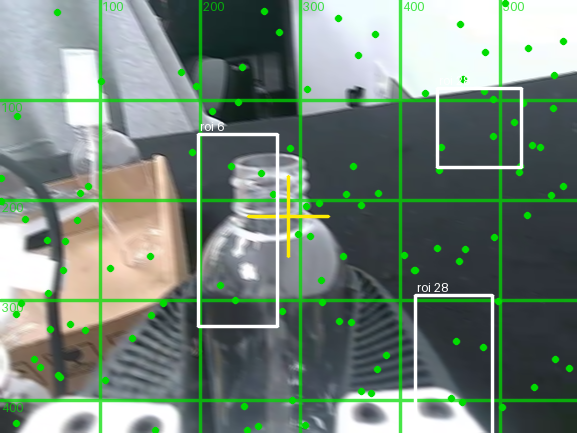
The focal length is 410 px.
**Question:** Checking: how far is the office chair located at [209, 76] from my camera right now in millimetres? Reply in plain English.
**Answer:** The office chair located at [209, 76] appears at a camera distance of 753 millimetres.

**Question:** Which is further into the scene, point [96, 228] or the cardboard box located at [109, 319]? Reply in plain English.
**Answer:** Depth comparison of point [96, 228] and the cardboard box located at [109, 319]: the farther is point [96, 228].

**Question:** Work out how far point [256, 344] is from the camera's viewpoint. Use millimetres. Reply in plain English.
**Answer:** Seen from the camera, point [256, 344] lies at a depth of 109 millimetres.

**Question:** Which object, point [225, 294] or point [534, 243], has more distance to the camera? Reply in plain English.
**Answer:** Checking point [225, 294] against point [534, 243], the farther from the camera turns out to be point [534, 243].

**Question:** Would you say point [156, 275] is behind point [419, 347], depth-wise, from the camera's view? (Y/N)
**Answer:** Y

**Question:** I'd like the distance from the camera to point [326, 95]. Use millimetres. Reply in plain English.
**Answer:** The camera is separated from point [326, 95] by 1264 millimetres.

